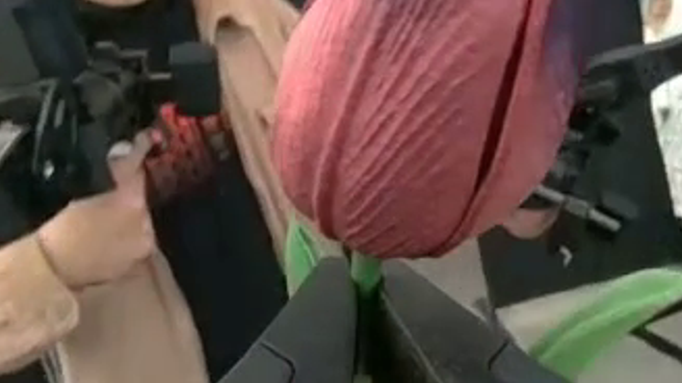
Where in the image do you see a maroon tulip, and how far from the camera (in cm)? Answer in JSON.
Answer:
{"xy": [421, 44], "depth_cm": 8.9}

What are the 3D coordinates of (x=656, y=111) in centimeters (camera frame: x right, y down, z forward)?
(117.4, -30.1, 256.6)

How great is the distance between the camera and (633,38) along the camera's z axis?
2478 mm

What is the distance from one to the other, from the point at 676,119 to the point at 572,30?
2742 mm

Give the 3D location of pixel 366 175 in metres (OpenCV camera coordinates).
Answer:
(0.003, -0.002, 0.093)

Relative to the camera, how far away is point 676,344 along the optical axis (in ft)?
7.567

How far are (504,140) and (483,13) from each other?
0.017 metres

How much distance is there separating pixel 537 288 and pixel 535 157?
2.701m

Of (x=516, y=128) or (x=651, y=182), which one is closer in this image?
(x=516, y=128)

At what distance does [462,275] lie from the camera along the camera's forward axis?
293.1cm

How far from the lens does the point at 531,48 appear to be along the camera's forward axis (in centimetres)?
9.0

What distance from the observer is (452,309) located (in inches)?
3.39

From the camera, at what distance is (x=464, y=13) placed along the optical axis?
0.288ft

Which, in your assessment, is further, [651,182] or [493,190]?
[651,182]

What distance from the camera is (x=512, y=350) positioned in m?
0.074

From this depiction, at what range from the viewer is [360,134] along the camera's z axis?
92 millimetres

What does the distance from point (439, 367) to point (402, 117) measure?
34mm
